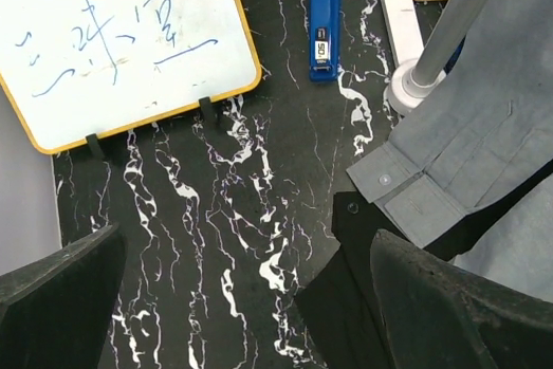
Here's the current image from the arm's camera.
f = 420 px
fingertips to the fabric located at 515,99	30.6 centimetres.
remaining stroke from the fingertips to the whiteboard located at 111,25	34.2 centimetres.
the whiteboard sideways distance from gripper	Left by 15.4 centimetres.
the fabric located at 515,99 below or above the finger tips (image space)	Above.
